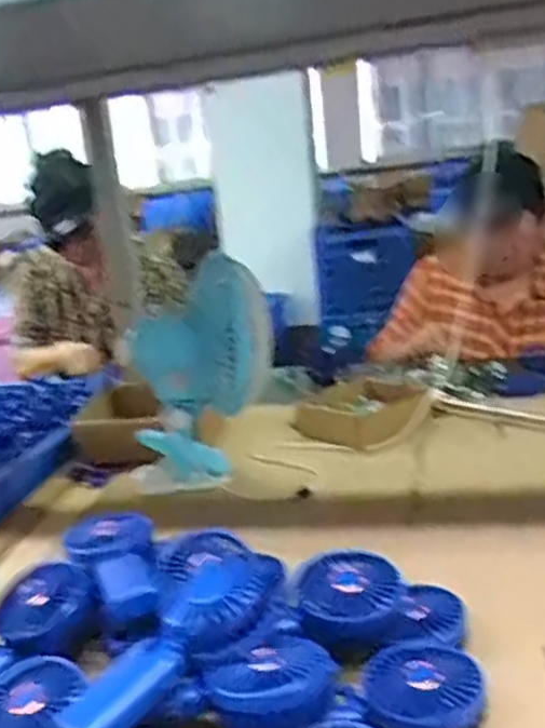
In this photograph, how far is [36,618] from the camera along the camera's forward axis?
0.650 metres

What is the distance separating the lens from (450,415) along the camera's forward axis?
3.976 feet

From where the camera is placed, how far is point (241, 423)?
1168 mm

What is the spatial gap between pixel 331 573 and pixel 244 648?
0.379ft

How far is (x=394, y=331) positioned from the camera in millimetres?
1880

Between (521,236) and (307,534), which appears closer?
(307,534)

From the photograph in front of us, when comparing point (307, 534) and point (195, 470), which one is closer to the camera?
point (307, 534)

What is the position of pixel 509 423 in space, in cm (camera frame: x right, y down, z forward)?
(34.7, 9.0, 116.9)

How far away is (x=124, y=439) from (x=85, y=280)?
0.893 meters

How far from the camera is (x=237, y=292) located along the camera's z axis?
3.273 ft

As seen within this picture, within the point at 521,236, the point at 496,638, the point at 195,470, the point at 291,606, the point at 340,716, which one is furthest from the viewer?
the point at 521,236

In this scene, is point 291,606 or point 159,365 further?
point 159,365

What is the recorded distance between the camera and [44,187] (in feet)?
5.789

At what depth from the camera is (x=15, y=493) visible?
1.133 m

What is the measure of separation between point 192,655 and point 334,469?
54.6 cm

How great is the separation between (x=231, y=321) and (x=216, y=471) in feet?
0.718

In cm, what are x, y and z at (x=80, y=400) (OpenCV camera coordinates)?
(-33.7, 6.4, 135.4)

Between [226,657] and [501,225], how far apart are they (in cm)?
133.6

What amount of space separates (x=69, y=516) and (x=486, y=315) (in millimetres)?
1132

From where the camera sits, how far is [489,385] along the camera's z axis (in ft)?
4.637

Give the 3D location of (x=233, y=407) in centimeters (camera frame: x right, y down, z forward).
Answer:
(-5.2, 6.0, 104.6)

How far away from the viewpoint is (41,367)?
6.458 ft

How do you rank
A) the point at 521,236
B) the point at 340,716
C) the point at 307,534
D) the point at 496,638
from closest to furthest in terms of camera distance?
the point at 340,716
the point at 496,638
the point at 307,534
the point at 521,236
